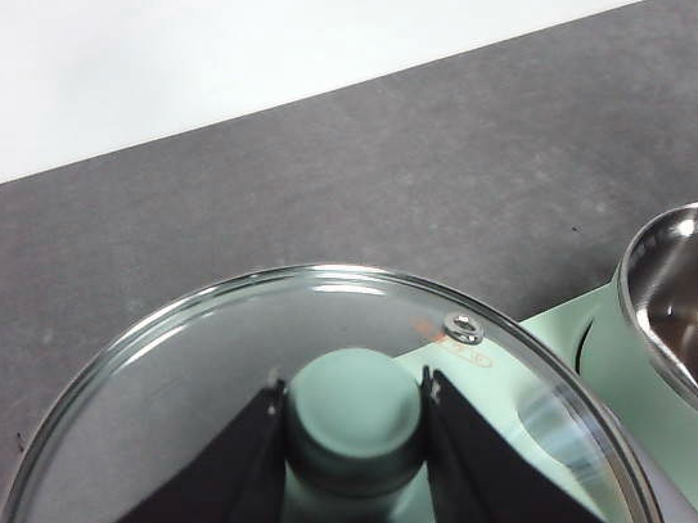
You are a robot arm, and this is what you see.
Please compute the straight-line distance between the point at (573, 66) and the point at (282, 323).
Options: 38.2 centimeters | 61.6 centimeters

61.6 centimeters

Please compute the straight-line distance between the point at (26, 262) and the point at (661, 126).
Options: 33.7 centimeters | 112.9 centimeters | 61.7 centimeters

61.7 centimeters

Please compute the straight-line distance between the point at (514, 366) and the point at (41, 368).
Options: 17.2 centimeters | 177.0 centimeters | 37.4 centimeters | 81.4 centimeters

37.4 centimeters

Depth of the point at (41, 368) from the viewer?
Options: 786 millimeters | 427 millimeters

427 millimeters

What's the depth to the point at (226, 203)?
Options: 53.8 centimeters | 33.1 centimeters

53.8 centimeters

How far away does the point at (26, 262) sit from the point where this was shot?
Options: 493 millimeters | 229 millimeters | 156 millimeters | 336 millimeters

493 millimeters

